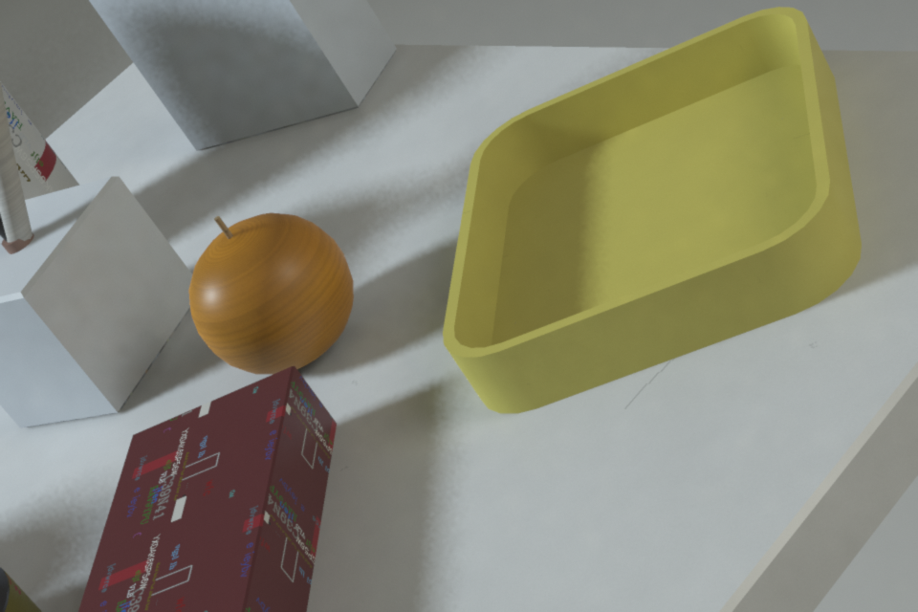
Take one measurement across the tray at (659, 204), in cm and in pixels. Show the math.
Real size ~ 15.3 cm
Opposite edges: (451, 281), (844, 138)
Apparent size = sqrt((844 - 451)**2 + (281 - 138)**2) = 418 px
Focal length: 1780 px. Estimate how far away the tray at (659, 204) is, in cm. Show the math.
Depth = focal length * real size / apparent size = 1780 * 15.3 / 418 = 65.2 cm
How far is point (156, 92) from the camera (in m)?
0.964
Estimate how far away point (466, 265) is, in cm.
67.6
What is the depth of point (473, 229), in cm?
69.8
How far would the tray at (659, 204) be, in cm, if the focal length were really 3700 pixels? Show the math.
Depth = focal length * real size / apparent size = 3700 * 15.3 / 418 = 135.4 cm
